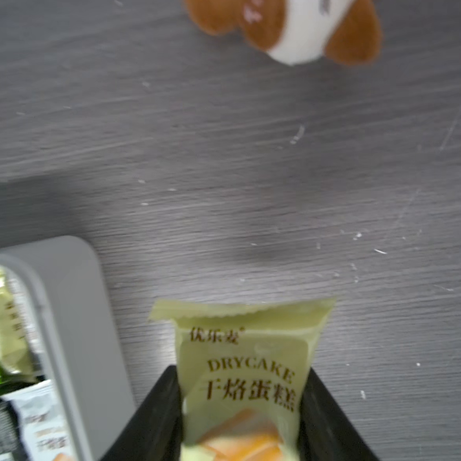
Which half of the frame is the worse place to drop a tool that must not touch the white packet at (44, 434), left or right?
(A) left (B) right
A

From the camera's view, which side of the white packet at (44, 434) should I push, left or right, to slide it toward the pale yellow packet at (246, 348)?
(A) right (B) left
B

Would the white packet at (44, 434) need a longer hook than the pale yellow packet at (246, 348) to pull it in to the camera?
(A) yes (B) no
A

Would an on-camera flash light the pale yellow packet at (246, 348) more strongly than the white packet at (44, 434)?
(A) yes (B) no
A

